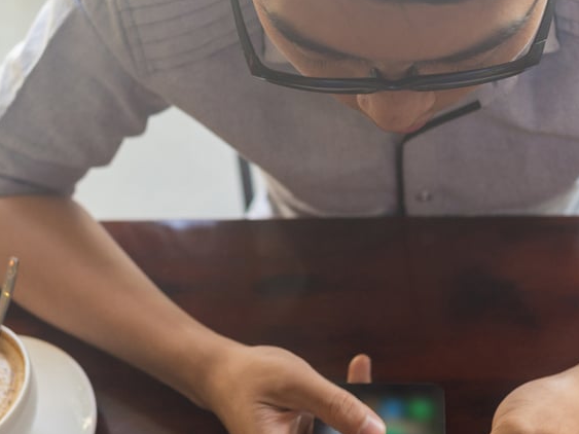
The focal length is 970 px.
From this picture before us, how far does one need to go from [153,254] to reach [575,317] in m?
0.43

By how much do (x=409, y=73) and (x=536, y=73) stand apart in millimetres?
270

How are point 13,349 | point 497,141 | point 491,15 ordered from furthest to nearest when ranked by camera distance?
point 497,141 → point 13,349 → point 491,15

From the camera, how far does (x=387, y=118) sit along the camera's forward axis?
76 centimetres

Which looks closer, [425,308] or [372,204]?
[425,308]

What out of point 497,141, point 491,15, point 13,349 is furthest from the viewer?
point 497,141

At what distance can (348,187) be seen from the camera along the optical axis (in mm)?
1077

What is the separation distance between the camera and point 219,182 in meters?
2.32

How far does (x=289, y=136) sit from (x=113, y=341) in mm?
276

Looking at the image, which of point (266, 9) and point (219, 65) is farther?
point (219, 65)

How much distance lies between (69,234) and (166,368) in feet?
0.65

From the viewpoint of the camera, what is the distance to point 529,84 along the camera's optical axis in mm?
942

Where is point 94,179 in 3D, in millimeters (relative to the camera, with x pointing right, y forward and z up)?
(-467, 2358, 91)

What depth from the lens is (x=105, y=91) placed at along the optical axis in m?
0.98

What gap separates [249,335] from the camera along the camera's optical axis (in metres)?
0.93

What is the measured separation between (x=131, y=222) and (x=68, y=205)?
7cm

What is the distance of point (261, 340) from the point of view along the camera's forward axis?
919 millimetres

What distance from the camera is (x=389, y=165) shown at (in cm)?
103

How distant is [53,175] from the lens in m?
1.03

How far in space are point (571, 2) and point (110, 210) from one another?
1570 mm

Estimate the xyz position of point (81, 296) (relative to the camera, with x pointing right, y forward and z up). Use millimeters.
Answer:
(-198, 945, -76)

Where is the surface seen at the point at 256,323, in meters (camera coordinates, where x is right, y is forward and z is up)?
(-0.03, 0.93, -0.10)

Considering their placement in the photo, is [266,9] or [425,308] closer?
[266,9]
